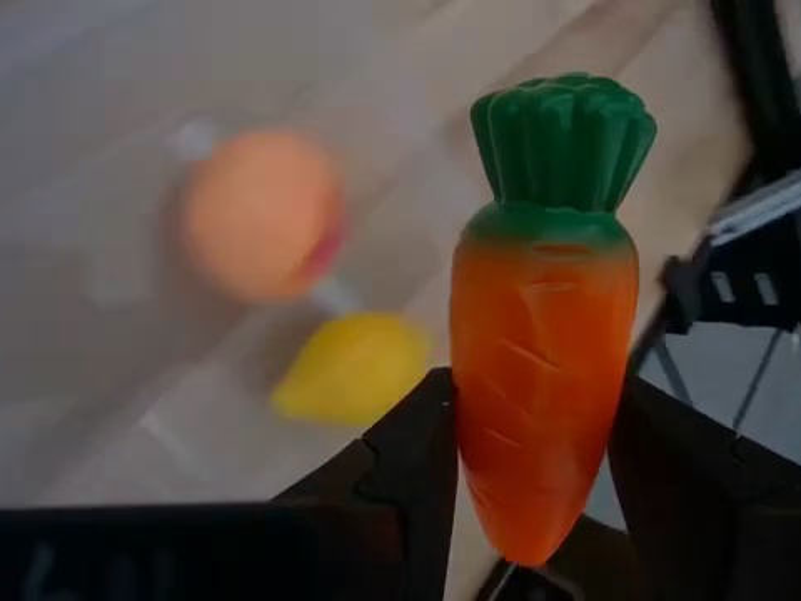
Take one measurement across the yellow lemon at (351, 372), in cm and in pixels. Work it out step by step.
Real size ≈ 5.0 cm
Edges: (306, 418), (404, 320)
Apparent size = sqrt((404 - 306)^2 + (418 - 320)^2) = 139 px
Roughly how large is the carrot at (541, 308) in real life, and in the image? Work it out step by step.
Real size ≈ 8.7 cm
Edges: (513, 560), (568, 75)
Apparent size = sqrt((568 - 513)^2 + (560 - 75)^2) = 488 px
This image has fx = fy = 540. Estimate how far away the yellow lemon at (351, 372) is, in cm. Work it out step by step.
Distance = focal length * real size / apparent size = 540 * 5.0 / 139 = 19.4 cm
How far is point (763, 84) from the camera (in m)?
0.463
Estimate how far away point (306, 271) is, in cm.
17.5
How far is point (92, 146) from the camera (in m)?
0.170
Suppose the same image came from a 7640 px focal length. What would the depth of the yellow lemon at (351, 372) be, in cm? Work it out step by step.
Distance = focal length * real size / apparent size = 7640 * 5.0 / 139 = 274.8 cm
